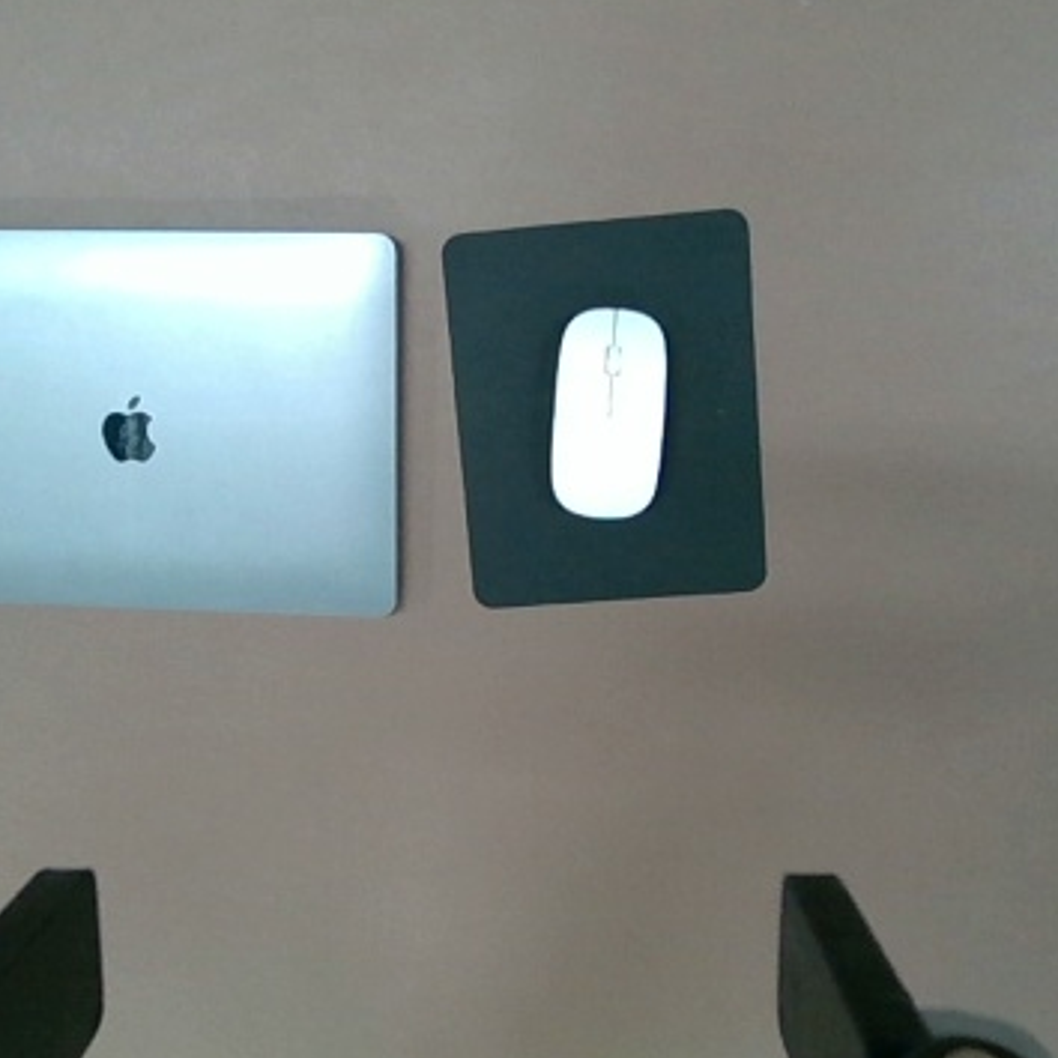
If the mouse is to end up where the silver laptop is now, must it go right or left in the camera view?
left

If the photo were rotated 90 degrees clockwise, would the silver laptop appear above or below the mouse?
above

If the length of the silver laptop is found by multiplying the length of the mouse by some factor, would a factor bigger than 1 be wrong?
no

